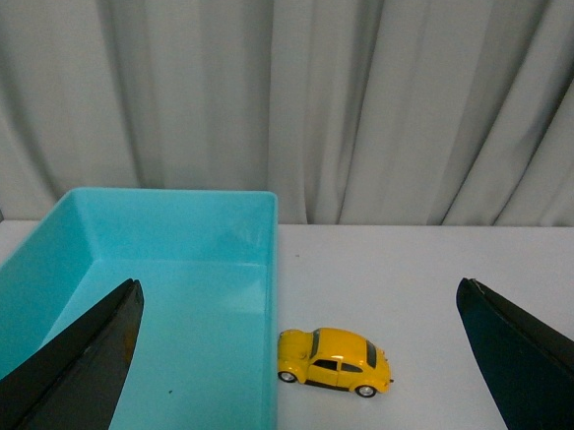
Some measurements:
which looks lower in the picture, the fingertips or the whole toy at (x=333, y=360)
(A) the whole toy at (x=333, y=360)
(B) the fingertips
(A)
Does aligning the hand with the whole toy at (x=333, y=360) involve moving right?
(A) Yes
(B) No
(A)
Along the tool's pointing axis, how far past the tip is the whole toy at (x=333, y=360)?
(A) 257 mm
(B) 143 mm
(B)
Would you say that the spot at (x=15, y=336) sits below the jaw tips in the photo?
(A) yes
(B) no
(A)
